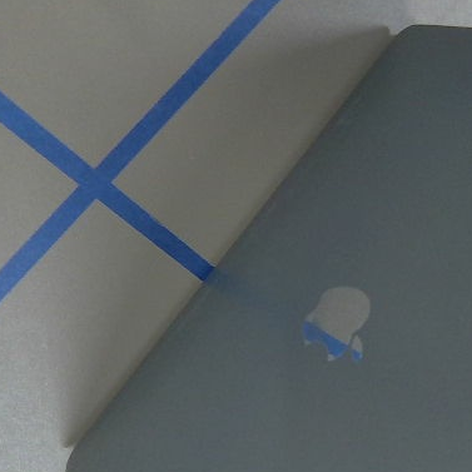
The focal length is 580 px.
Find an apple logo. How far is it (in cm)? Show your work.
Location: (331, 326)
Edge pixels: (329, 360), (341, 287)
Apparent size = √((341 - 329)² + (360 - 287)²) = 74 px
Physical size ≈ 3.2 cm
Distance from the camera = focal length · physical size / apparent size = 580 · 3.2 / 74 = 25.1 cm
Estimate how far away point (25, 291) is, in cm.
27.1
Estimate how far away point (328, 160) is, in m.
0.304
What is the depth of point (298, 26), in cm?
29.8
